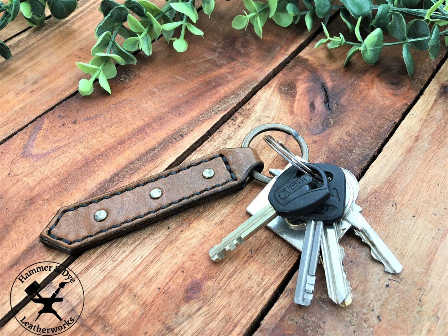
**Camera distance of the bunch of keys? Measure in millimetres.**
251 millimeters

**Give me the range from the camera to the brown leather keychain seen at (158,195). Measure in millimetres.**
264 millimeters

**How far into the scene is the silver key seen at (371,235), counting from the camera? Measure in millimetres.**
251 millimeters

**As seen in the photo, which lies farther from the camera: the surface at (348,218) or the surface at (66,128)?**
The surface at (66,128)

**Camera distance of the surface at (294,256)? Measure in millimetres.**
255 millimeters

